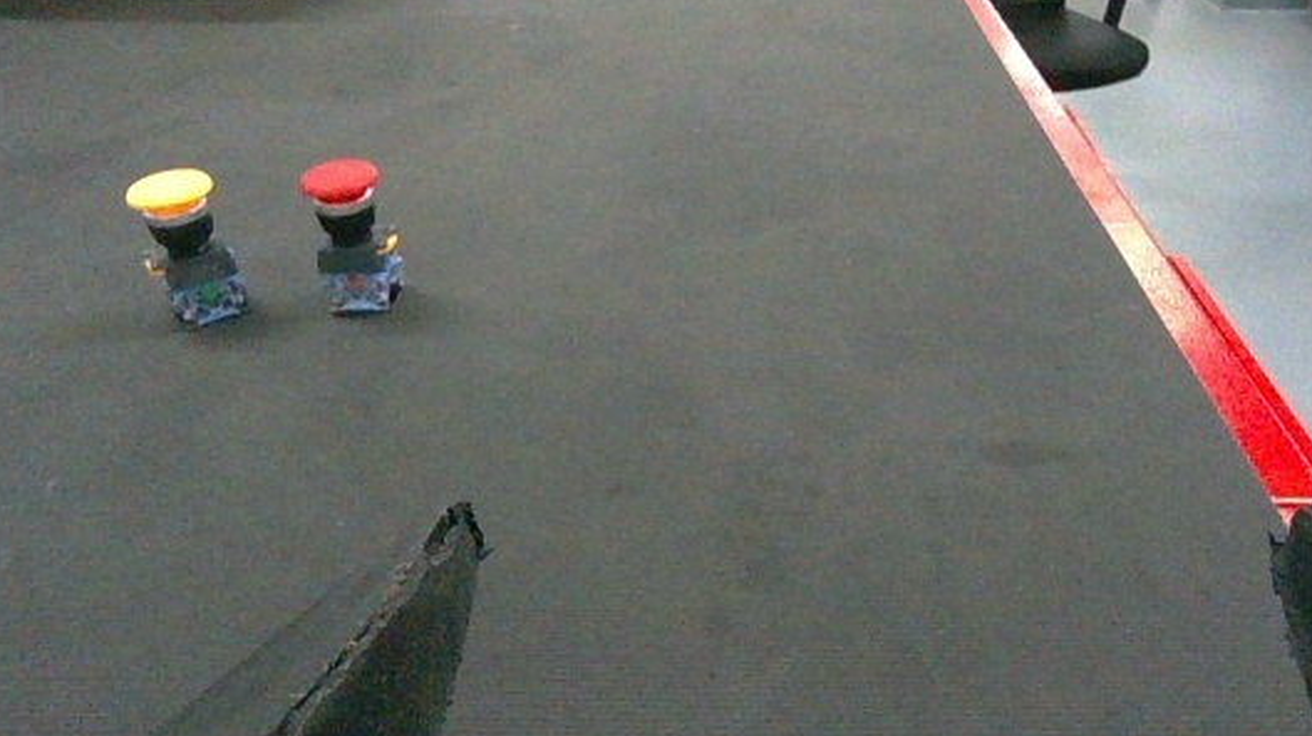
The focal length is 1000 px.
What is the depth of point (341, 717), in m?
0.074
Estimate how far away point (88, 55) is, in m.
0.944
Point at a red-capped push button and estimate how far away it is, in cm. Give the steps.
Location: (343, 182)
Endpoints: (301, 183), (375, 183)
Size in the image = 375 - 301 = 74 px
Real size ≈ 3.7 cm
Distance = focal length · real size / size in the image = 1000 · 3.7 / 74 = 50.0 cm
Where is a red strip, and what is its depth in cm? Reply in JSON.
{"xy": [1278, 447], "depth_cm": 45.6}
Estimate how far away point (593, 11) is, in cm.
109.7
